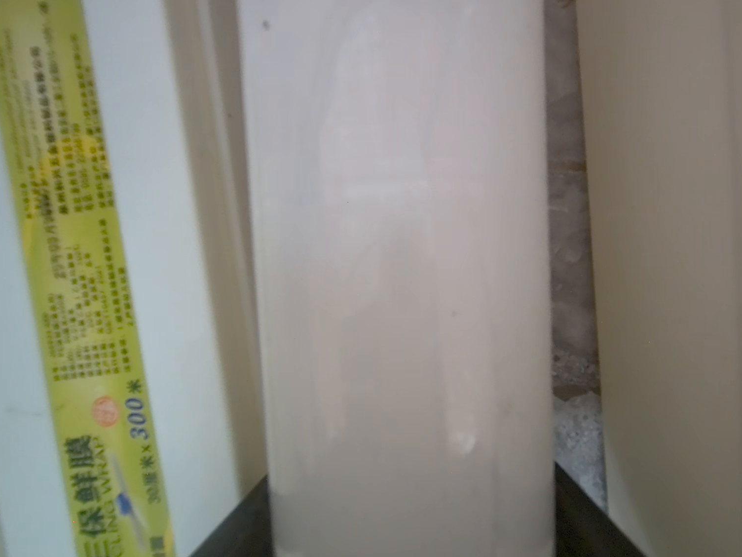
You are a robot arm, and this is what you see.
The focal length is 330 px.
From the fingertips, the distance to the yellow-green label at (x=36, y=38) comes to 14.5 cm.
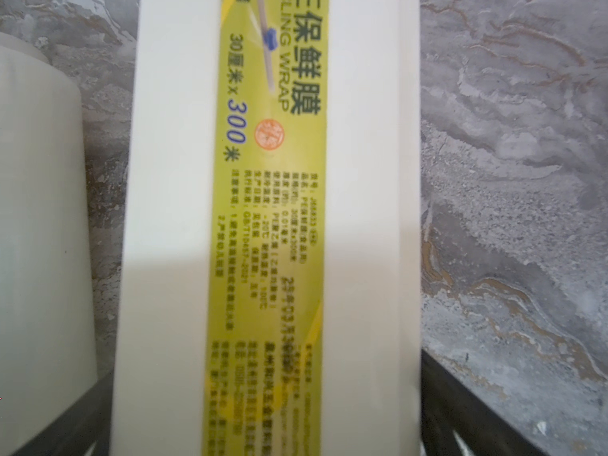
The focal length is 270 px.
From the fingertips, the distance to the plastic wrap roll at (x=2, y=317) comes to 12.5 cm.
